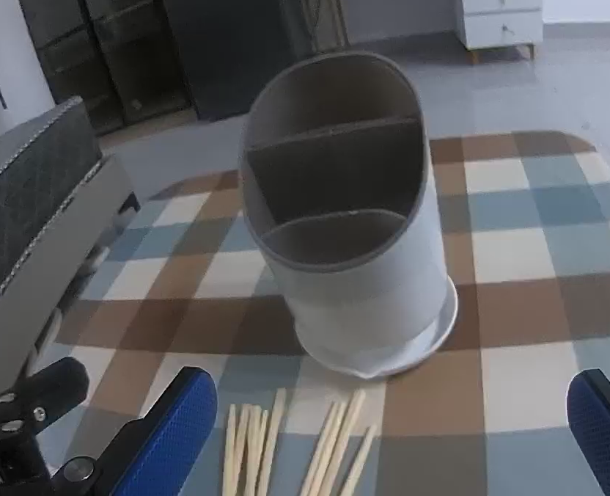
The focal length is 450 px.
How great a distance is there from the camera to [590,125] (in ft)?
3.659

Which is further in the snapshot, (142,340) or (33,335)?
(33,335)

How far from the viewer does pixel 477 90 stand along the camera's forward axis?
149.4cm

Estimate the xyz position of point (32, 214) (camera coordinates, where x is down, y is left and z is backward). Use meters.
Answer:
(-0.072, 0.630, -0.897)

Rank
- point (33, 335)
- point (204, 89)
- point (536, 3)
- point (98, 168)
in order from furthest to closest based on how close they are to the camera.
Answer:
point (204, 89) → point (536, 3) → point (98, 168) → point (33, 335)

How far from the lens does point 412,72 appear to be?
1.794 metres

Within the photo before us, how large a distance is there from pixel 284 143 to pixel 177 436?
199mm

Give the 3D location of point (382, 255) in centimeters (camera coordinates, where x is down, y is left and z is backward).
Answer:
(0.4, -3.8, -22.0)

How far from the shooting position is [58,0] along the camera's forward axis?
168.6cm

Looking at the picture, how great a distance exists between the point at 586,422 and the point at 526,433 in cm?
16.4

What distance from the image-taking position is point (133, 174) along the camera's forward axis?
1.714 meters

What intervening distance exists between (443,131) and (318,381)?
1162mm

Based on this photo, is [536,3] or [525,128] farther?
[536,3]

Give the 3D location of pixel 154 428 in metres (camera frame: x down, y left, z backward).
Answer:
(0.037, 0.033, -0.086)

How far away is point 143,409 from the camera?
323mm

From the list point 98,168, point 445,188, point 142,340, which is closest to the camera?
point 142,340

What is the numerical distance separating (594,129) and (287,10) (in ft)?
4.045

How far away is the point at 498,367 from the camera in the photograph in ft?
0.863

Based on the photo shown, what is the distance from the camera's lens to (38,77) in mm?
1952

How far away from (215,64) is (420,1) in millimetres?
1040

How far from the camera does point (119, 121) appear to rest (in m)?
2.077

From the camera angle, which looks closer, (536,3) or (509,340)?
(509,340)

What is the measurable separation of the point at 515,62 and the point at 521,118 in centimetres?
61.4
